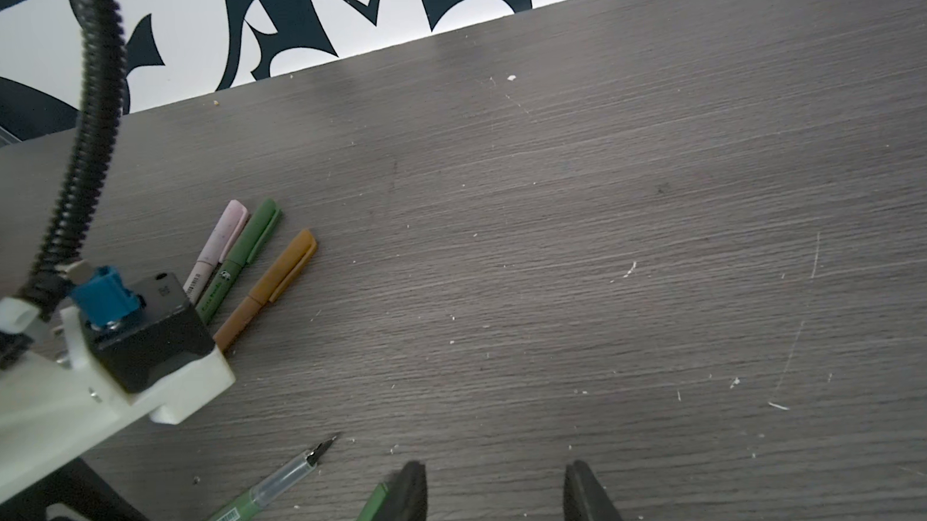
Which side edge of the frame is the brown pen near <293, 259> farthest from: right or left?
right

If the photo were rotated a quarter turn clockwise, would the brown pen near <293, 259> end up nearer the bottom or top?
top

Suppose the image were accidentally flipped top-to-bottom. On which side of centre would the white-pink pen near <230, 225> then be, right or left?
left

